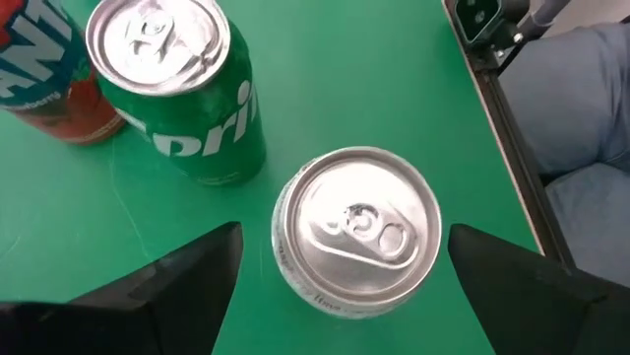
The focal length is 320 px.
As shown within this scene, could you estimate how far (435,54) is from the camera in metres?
0.279

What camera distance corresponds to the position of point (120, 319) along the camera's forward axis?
0.164ft

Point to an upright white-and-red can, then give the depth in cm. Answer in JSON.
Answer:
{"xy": [356, 232], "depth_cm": 10.6}

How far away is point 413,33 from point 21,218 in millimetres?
336

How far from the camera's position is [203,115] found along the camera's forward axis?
0.132m

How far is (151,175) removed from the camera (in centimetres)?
23.1

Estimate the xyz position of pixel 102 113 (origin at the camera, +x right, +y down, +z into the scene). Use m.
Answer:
(-0.144, -0.044, 0.212)

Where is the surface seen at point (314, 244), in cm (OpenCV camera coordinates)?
(-0.1, 2.1, 10.6)

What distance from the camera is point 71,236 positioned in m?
0.216

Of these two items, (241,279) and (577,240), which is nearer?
(241,279)

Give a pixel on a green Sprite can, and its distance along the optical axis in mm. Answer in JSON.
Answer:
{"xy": [177, 89], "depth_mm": 117}

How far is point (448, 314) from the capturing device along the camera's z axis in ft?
0.721

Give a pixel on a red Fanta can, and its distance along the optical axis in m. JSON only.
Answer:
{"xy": [39, 59], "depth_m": 0.158}

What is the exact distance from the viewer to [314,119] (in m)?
0.253

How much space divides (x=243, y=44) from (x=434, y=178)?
173 millimetres

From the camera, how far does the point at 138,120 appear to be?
13.1 centimetres

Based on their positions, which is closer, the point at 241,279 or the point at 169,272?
the point at 169,272

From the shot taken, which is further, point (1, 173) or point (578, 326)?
point (1, 173)

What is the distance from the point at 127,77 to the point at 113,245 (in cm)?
14.6

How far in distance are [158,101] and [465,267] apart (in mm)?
121
